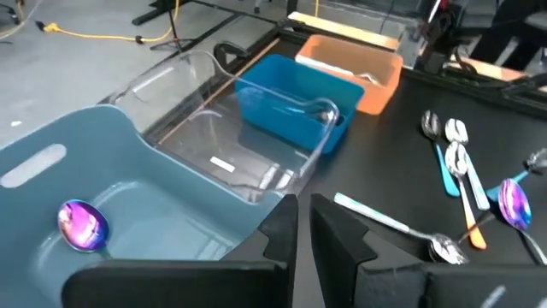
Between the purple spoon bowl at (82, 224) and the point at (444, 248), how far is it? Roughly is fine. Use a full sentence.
As the crow flies, the point at (444, 248) to the purple spoon bowl at (82, 224) is 42 cm.
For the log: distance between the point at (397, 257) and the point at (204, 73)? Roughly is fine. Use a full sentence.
Going straight from the point at (397, 257) to the point at (204, 73) covers 45 cm.
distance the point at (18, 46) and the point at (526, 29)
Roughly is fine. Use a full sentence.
The actual distance between the point at (18, 46) and the point at (526, 29) is close to 302 cm.
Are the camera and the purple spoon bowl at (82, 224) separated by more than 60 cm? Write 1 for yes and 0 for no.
0
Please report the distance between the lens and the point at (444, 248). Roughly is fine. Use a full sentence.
The distance between the lens and the point at (444, 248) is 33 cm.
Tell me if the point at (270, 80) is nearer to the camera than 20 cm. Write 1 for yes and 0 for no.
0
